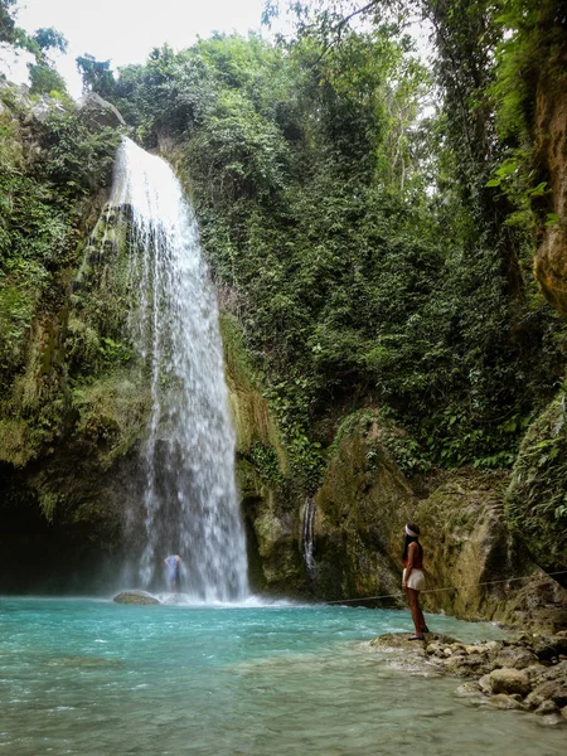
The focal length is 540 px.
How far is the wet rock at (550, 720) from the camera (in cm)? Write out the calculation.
Opposite edges: (537, 722), (566, 722)
Actual size: about 17.3 cm
Size in pixels = 566 - 537 = 29 px
Depth = focal length * actual size / size in pixels = 540 * 17.3 / 29 = 322.1 cm
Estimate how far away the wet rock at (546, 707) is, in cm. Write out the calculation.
Opposite edges: (534, 710), (557, 706)
Actual size: about 14.6 cm
Size in pixels = sqrt((557 - 534)^2 + (710 - 706)^2) = 23 px
Depth = focal length * actual size / size in pixels = 540 * 14.6 / 23 = 342.8 cm
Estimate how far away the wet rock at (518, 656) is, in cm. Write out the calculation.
Opposite edges: (495, 656), (537, 659)
Actual size: about 34.4 cm
Size in pixels = sqrt((537 - 495)^2 + (659 - 656)^2) = 42 px
Depth = focal length * actual size / size in pixels = 540 * 34.4 / 42 = 442.3 cm
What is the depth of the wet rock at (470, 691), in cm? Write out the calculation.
Opposite edges: (455, 691), (481, 692)
Actual size: about 18.6 cm
Size in pixels = sqrt((481 - 455)^2 + (692 - 691)^2) = 26 px
Depth = focal length * actual size / size in pixels = 540 * 18.6 / 26 = 386.3 cm
